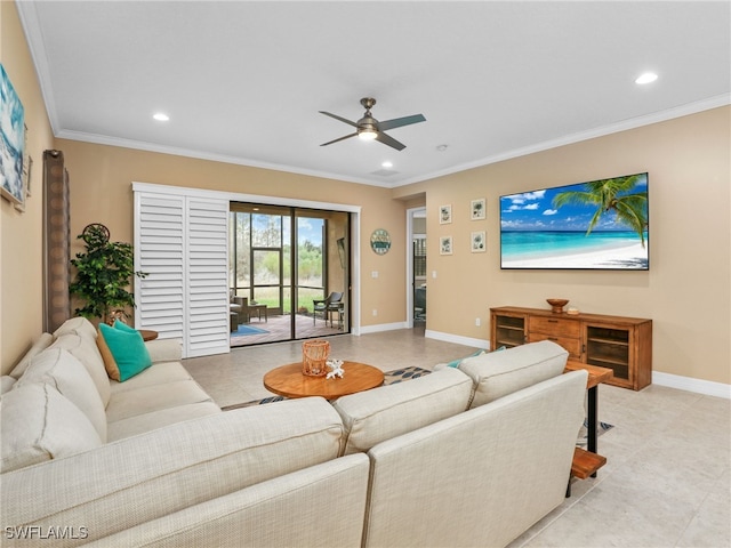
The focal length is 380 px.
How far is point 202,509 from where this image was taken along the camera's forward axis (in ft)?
2.69

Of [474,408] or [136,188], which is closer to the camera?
[474,408]

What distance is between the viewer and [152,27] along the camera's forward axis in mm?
2525

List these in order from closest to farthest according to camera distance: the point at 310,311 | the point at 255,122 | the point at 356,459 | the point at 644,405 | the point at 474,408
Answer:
1. the point at 356,459
2. the point at 474,408
3. the point at 644,405
4. the point at 255,122
5. the point at 310,311

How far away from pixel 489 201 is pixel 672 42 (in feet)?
9.58

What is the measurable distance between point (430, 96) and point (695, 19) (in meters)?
1.86

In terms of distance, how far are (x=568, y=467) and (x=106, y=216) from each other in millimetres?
5276

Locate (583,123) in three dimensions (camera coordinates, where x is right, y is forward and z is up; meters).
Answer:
(2.40, 4.21, 1.65)

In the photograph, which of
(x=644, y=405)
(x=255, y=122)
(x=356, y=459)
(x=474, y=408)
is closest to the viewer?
(x=356, y=459)

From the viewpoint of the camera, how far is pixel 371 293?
7066 mm

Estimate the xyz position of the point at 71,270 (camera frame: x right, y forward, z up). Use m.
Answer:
(-3.42, 4.44, 0.05)

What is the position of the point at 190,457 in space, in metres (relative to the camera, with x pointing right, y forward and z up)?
(-0.40, 0.86, -0.41)

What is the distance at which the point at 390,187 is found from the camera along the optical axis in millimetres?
7293

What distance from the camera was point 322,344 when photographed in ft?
8.43

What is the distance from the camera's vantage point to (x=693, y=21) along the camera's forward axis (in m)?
2.46

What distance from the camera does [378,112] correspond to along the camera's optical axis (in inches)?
152

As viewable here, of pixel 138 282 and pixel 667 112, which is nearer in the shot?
pixel 667 112

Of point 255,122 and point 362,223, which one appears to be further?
point 362,223

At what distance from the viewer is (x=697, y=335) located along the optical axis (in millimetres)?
3693

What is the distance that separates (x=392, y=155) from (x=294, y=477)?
4975 mm

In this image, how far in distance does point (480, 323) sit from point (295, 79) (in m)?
4.15

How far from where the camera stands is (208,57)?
2861 mm

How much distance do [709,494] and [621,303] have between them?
2.49 m
